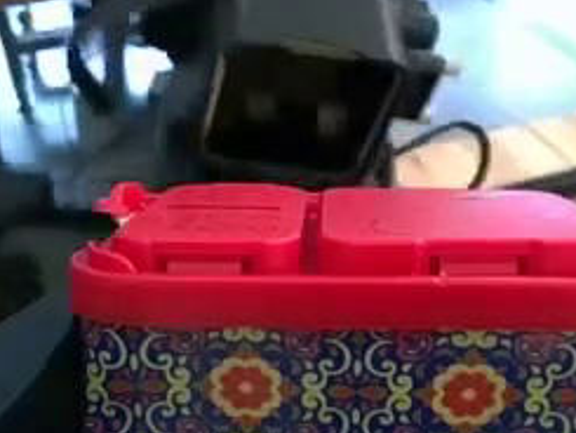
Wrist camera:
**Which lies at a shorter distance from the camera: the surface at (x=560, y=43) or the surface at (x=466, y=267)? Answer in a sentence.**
Out of the surface at (x=560, y=43) and the surface at (x=466, y=267), closest to the camera is the surface at (x=466, y=267).

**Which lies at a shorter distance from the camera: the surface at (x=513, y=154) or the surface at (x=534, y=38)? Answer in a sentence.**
Out of the surface at (x=513, y=154) and the surface at (x=534, y=38), closest to the camera is the surface at (x=513, y=154).

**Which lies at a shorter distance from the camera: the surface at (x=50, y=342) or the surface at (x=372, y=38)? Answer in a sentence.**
Out of the surface at (x=50, y=342) and the surface at (x=372, y=38), closest to the camera is the surface at (x=50, y=342).

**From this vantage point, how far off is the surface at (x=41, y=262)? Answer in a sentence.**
The depth at the surface at (x=41, y=262) is 165 millimeters.

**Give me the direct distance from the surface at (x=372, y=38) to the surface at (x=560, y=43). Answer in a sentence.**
A straight line from the surface at (x=372, y=38) to the surface at (x=560, y=43) would be 2944 millimeters long.

